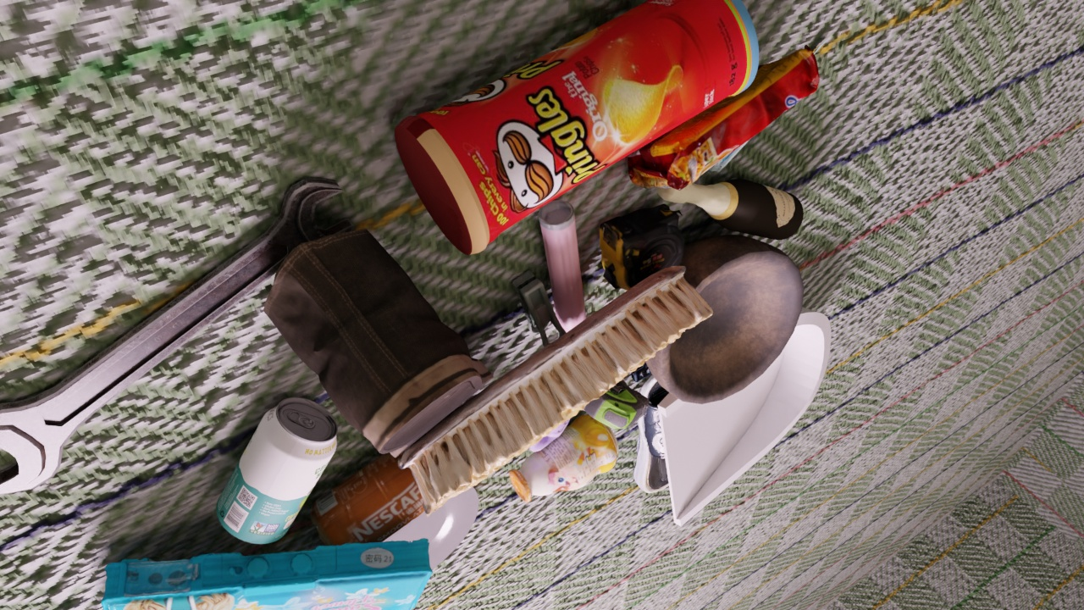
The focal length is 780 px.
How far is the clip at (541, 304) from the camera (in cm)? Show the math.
Opposite edges: (517, 276), (548, 344)
Physical size across the view: about 6.0 cm
Size in the image = sqrt((548 - 517)^2 + (344 - 276)^2) = 75 px
Depth = focal length * physical size / size in the image = 780 * 6.0 / 75 = 62.4 cm
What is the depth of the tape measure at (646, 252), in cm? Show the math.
Opposite edges: (600, 246), (684, 246)
Physical size across the view: about 6.9 cm
Size in the image = 684 - 600 = 84 px
Depth = focal length * physical size / size in the image = 780 * 6.9 / 84 = 64.1 cm
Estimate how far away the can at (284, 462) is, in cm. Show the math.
Opposite edges: (317, 403), (237, 538)
Physical size across the view: about 11.1 cm
Size in the image = sqrt((317 - 237)^2 + (538 - 403)^2) = 157 px
Depth = focal length * physical size / size in the image = 780 * 11.1 / 157 = 55.1 cm
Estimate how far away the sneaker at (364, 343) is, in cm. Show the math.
Opposite edges: (298, 245), (438, 423)
Physical size across the view: about 15.1 cm
Size in the image = sqrt((438 - 298)^2 + (423 - 245)^2) = 226 px
Depth = focal length * physical size / size in the image = 780 * 15.1 / 226 = 52.1 cm
